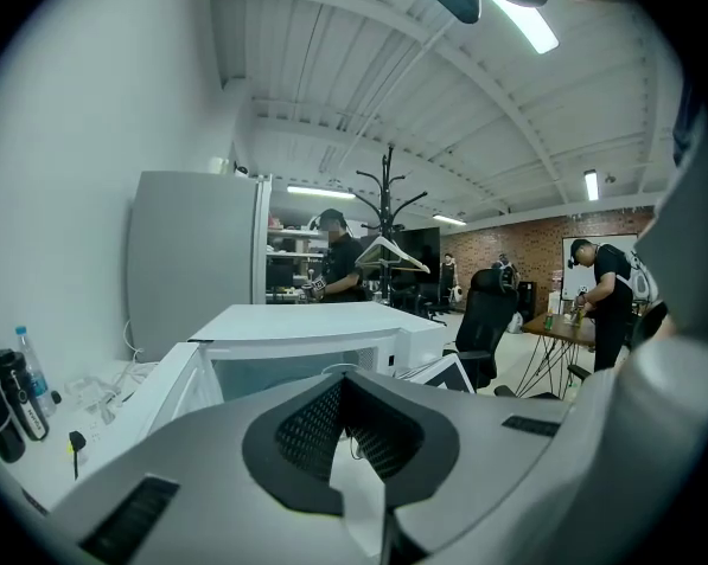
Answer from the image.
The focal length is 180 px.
What's the z-distance of the point at [482, 194] from the camera?
A. 363 millimetres
B. 753 millimetres
C. 3229 millimetres
D. 1559 millimetres
C
how far away is the point at [391, 434] from the camera in this shot
A. 64 millimetres
B. 128 millimetres
A
If I'm looking through this camera, how far away is the point at [380, 245]?
A. 173 millimetres
B. 493 millimetres
C. 292 millimetres
D. 832 millimetres
D
camera to the point at [339, 169] distance pls
A. 2797 millimetres
B. 4053 millimetres
A
Which is closer to the camera if you compare the point at [205, 353] and the point at [303, 252]?
A. the point at [205, 353]
B. the point at [303, 252]
A
Compute the depth of the point at [212, 395] in camera coordinates.
A. 1531 millimetres
B. 779 millimetres
C. 397 millimetres
D. 202 millimetres
D
Please compute the straight-line distance between the point at [303, 252] and the point at [205, 353].
A. 3585 millimetres
B. 1685 millimetres
C. 7624 millimetres
A
what's the real distance the point at [482, 194] to the point at [391, 434]
A. 9044 millimetres
B. 4664 millimetres
B
